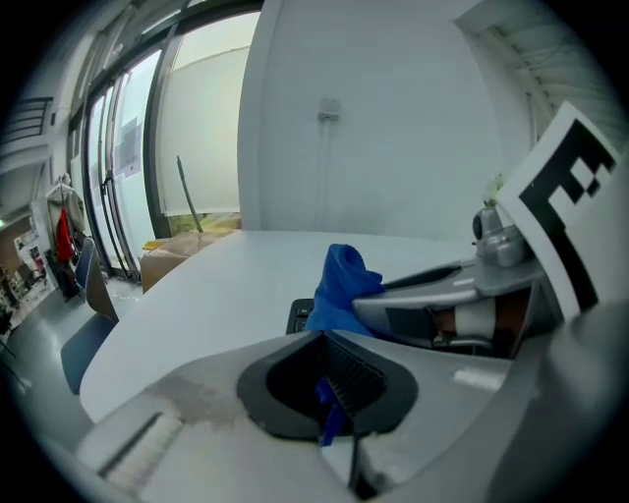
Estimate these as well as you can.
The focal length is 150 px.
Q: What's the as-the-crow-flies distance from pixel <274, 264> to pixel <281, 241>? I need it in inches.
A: 5.9 in
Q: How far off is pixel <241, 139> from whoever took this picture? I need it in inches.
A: 18.3 in
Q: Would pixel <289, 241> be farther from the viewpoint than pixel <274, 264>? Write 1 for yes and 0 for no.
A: 1
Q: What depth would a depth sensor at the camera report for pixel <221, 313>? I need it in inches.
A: 6.8 in
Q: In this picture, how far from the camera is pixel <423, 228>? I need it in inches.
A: 27.3 in
